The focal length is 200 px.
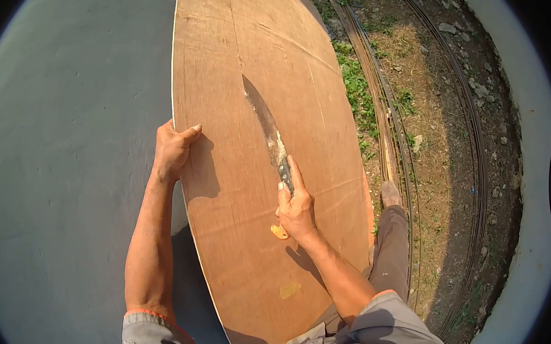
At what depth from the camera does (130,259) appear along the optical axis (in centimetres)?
22.8

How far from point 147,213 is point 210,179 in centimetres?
15.1

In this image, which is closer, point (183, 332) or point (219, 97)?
point (183, 332)

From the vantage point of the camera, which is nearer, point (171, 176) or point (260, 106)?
point (171, 176)

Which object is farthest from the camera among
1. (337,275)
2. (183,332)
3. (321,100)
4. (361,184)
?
(361,184)

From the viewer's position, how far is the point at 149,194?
0.28 metres

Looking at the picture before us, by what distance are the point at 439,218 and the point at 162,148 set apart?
4.382ft

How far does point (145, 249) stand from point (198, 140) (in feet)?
0.76

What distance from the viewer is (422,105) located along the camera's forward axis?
857 millimetres

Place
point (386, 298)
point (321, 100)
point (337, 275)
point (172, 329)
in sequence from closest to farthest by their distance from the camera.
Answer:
point (172, 329) < point (386, 298) < point (337, 275) < point (321, 100)

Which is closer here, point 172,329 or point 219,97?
point 172,329

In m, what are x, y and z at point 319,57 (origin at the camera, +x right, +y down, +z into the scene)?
(0.236, -0.592, 0.881)

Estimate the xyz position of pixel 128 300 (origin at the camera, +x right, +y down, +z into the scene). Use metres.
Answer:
(-0.228, 0.198, 0.193)

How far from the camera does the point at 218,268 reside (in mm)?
367

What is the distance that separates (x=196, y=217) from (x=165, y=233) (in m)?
0.07

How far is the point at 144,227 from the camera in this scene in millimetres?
254

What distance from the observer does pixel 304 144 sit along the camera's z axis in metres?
0.65

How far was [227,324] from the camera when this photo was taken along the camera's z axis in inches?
13.71

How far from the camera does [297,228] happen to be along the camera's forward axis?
35.7cm

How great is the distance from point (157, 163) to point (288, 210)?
253 millimetres

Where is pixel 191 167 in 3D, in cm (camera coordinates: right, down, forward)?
(-16.1, -1.0, 35.7)

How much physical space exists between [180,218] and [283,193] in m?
0.23

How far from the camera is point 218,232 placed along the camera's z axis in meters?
0.38
